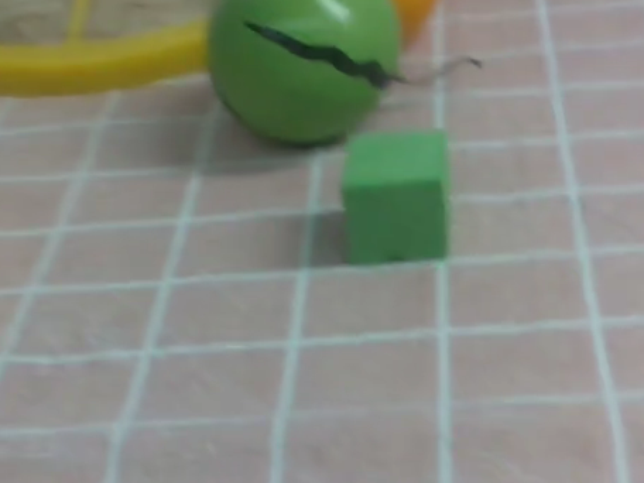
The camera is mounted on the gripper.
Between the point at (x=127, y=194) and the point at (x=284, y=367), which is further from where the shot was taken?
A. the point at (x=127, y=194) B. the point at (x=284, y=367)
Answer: A.
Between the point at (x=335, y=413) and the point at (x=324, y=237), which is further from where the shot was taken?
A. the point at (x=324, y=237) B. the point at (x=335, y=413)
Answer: A.
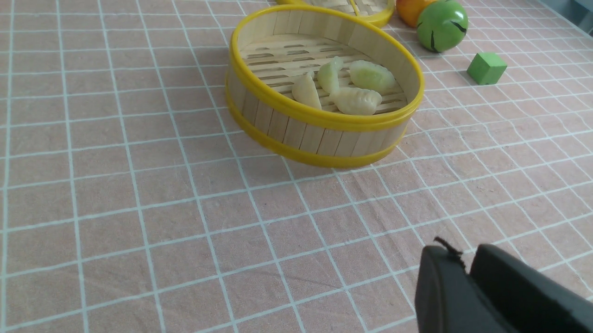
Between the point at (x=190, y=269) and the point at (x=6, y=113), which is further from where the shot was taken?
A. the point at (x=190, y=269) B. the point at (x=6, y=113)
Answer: B.
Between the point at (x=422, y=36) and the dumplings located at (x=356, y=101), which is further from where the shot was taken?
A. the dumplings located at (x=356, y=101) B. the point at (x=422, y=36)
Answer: B.
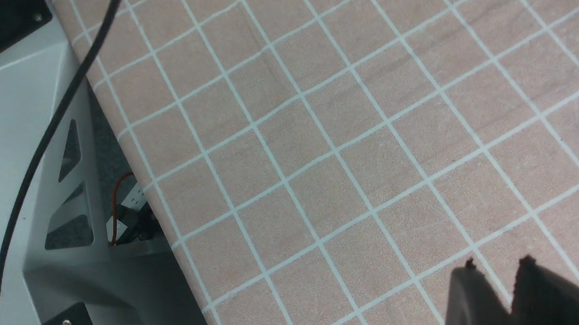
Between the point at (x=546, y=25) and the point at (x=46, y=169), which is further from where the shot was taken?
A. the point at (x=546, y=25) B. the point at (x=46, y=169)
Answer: B.
